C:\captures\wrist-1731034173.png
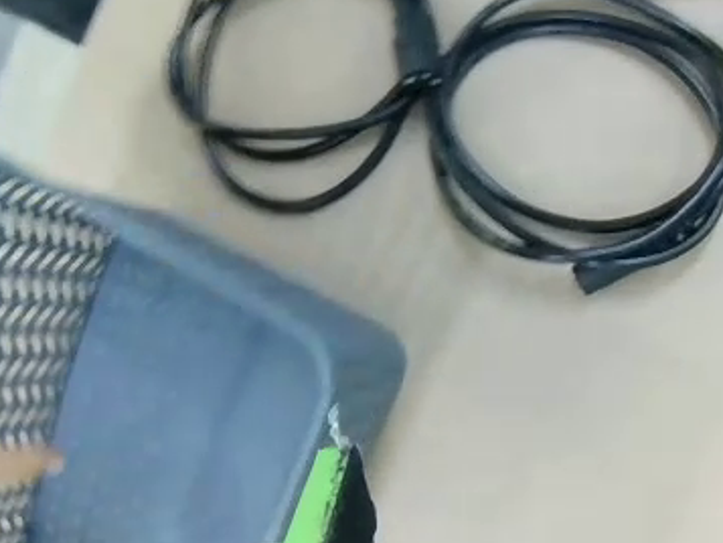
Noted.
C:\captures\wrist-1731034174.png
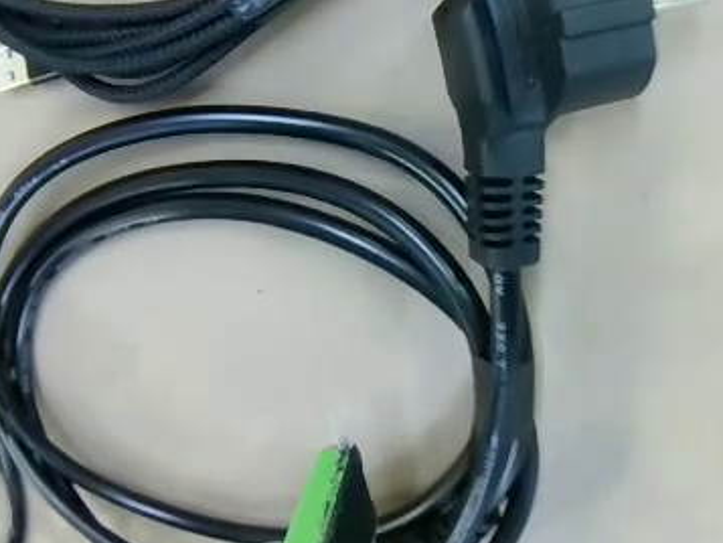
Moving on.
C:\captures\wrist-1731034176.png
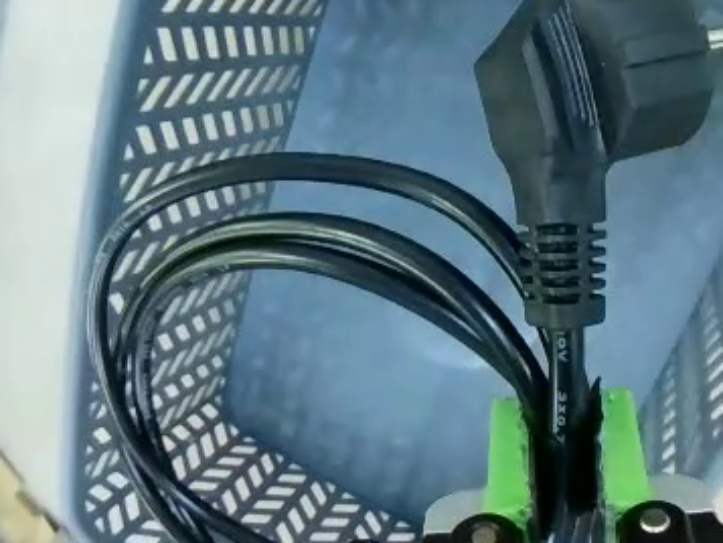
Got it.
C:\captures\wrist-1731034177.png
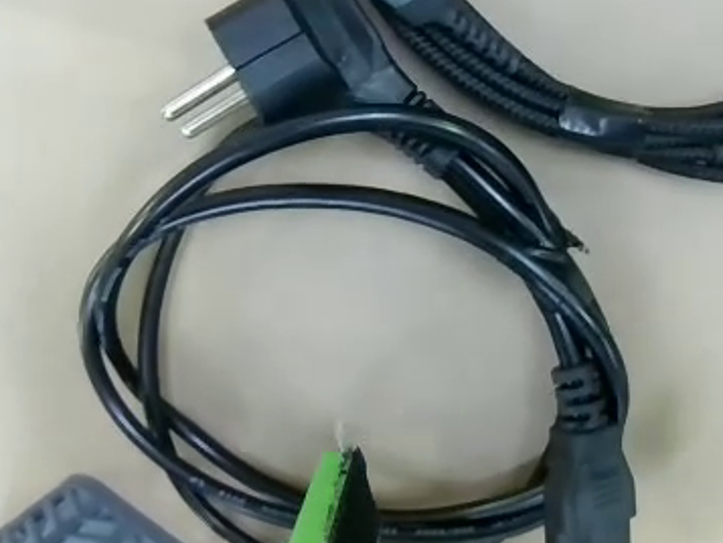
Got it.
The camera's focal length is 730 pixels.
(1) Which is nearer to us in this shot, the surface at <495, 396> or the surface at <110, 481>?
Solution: the surface at <495, 396>
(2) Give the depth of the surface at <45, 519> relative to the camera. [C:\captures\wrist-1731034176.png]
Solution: about 2244 mm
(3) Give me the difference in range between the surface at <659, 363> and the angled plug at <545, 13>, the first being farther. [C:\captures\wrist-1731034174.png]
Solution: about 55 mm
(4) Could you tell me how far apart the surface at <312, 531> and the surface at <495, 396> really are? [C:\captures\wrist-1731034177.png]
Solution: about 102 mm
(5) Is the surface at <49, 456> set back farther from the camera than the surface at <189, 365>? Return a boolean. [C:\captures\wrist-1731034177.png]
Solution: true
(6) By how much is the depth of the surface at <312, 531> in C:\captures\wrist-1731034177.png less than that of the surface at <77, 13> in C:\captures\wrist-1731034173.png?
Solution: 470 mm
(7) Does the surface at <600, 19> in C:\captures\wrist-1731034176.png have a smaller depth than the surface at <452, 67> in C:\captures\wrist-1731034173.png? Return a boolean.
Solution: true
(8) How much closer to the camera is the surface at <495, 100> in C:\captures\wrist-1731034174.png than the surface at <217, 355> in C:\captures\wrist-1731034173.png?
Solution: 289 mm
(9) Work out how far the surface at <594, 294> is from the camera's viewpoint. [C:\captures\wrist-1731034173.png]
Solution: about 350 mm
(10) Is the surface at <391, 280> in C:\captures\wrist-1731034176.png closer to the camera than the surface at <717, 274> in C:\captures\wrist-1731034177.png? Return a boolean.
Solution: true
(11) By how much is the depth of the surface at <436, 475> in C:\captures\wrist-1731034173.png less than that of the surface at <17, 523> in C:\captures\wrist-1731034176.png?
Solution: 1968 mm
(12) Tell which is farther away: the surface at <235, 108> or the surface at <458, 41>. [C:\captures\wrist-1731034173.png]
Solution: the surface at <235, 108>
